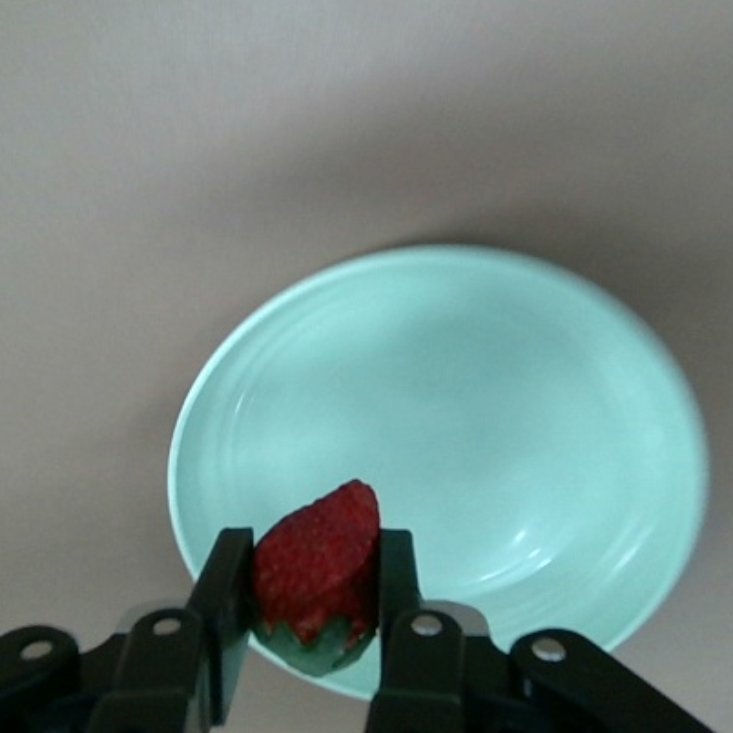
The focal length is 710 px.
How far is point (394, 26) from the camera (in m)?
0.234
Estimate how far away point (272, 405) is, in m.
0.276
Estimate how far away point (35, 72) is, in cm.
24.4
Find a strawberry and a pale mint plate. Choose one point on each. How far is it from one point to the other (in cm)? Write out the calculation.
Strawberry: at (312, 569), depth ~ 14.0 cm
Pale mint plate: at (520, 422), depth ~ 27.4 cm
Offset across the image ~ 7.2 cm
Depth offset = 27.4 - 14.0 = 13.4 cm
Straight-line distance = sqrt(offset across the image**2 + depth offset**2) = sqrt(7.2**2 + 13.4**2) = 15.2 cm
